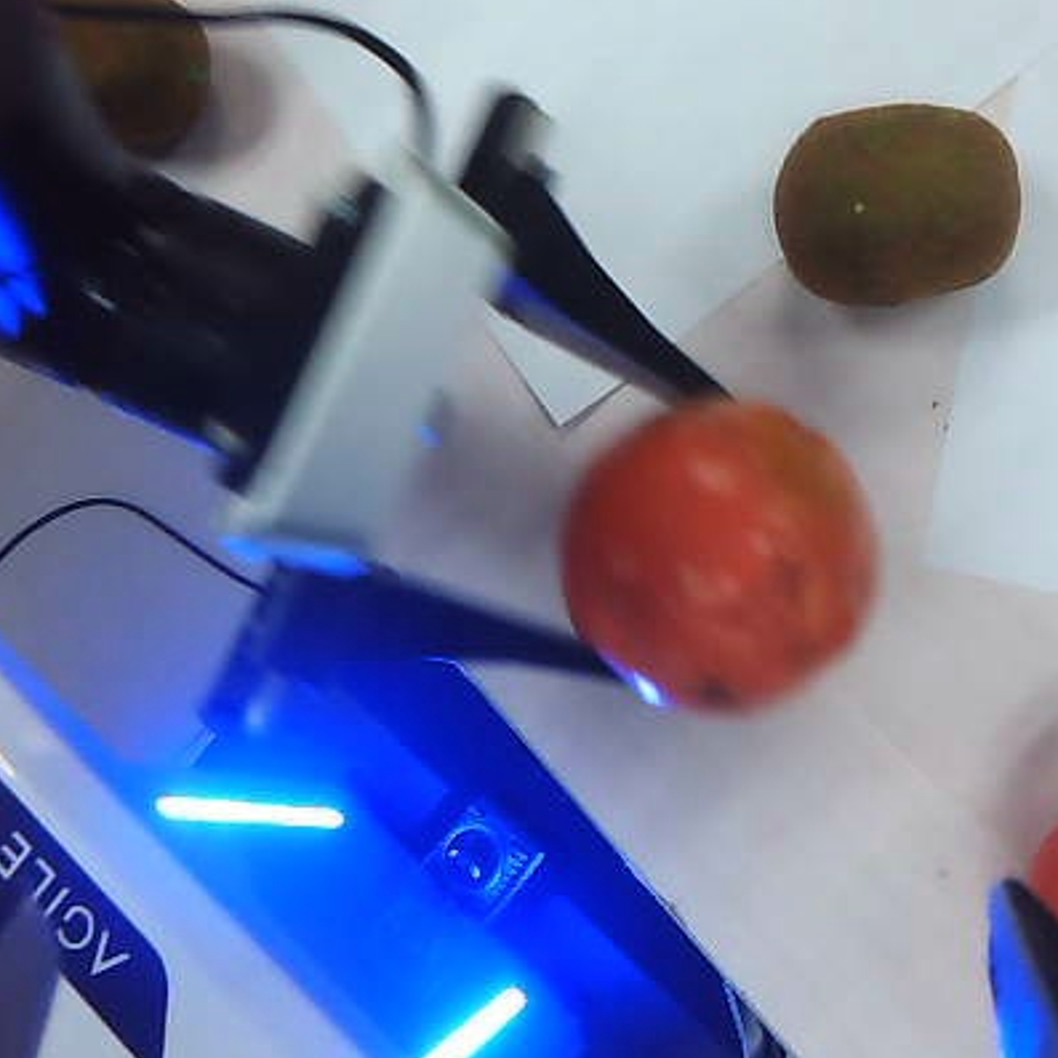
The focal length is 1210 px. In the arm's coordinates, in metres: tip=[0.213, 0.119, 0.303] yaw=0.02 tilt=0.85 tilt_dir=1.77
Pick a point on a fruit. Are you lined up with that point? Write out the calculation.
Fruit: at (723, 547)
Where the gripper would land, going straight down: (793, 809)
Gap right in the image: about -0.005 m
Gap up in the image: about 0.057 m
Image right, in the arm's axes = (cos(yaw), sin(yaw)) = (cos(0.02), sin(0.02)) = (1.000, 0.020)
Image up, in the arm's axes = (-sin(yaw), cos(yaw)) = (-0.020, 1.000)
Move = gap right * image right + gap up * image up = -0.005 * (1.000, 0.020) + 0.057 * (-0.020, 1.000) = (-0.006, 0.057) m
Target = tip + move = (0.213, 0.119) + (-0.006, 0.057) = (0.207, 0.176) m
Distance to move = sqrt((-0.006)^2 + 0.057^2) = 0.057 m
Lined up (within 0.02 m)? 0.057 >= 0.02, so no
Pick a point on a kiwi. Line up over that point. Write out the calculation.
Kiwi: at (894, 198)
Where the gripper would land, going straight down: (793, 809)
Gap right in the image: about 0.035 m
Gap up in the image: about 0.168 m
Image right, in the arm's axes = (cos(yaw), sin(yaw)) = (cos(0.02), sin(0.02)) = (1.000, 0.020)
Image up, in the arm's axes = (-sin(yaw), cos(yaw)) = (-0.020, 1.000)
Move = gap right * image right + gap up * image up = 0.035 * (1.000, 0.020) + 0.168 * (-0.020, 1.000) = (0.032, 0.169) m
Target = tip + move = (0.213, 0.119) + (0.032, 0.169) = (0.245, 0.288) m
Distance to move = sqrt(0.032^2 + 0.169^2) = 0.172 m
Lined up before moving (within 0.02 m)? 0.172 >= 0.02, so no
